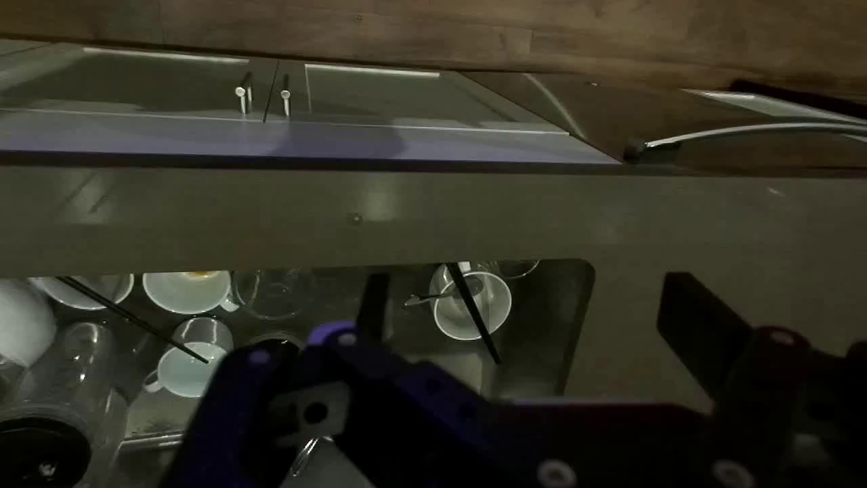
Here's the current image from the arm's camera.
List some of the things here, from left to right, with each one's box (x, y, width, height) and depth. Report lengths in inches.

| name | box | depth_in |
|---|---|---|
| black round lid | [0, 418, 91, 69] | 18.9 |
| kitchen cabinet | [0, 43, 276, 79] | 24.9 |
| white mug | [0, 279, 57, 88] | 21.1 |
| clear plastic container | [0, 322, 117, 164] | 19.0 |
| white mug | [31, 274, 103, 36] | 22.9 |
| kitchen sink | [56, 260, 537, 228] | 26.6 |
| white mug | [142, 270, 96, 44] | 24.0 |
| white mug | [143, 317, 90, 81] | 25.3 |
| clear glass cup | [232, 268, 83, 52] | 25.6 |
| kitchen cabinet | [267, 61, 298, 73] | 28.0 |
| metal spoon | [404, 275, 80, 32] | 27.4 |
| white mug | [429, 262, 83, 78] | 27.7 |
| clear glass cup | [484, 260, 57, 20] | 27.1 |

